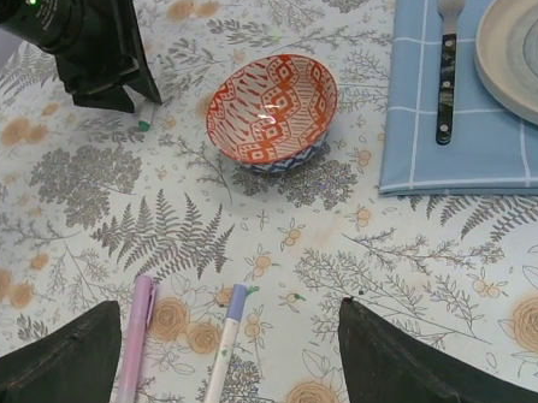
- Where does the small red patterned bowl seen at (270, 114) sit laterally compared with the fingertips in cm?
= 3.5 to the right
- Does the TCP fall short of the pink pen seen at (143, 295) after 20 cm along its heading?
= No
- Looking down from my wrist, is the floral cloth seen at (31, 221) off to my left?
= Yes
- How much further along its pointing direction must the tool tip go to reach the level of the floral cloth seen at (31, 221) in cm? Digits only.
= 28.2
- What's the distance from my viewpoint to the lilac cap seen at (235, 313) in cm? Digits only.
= 39.2
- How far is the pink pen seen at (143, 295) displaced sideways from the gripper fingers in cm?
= 7.9 to the left
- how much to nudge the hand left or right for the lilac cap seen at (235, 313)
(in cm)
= 0.2 to the right
